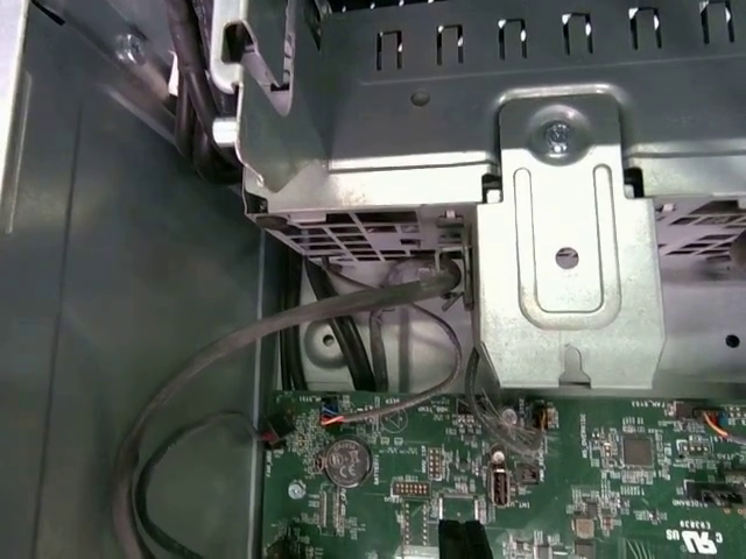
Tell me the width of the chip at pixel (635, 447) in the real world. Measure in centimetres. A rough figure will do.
Roughly 1 cm.
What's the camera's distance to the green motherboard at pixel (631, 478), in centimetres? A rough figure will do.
19 cm from the camera.
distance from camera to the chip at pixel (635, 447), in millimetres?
Around 190 mm.
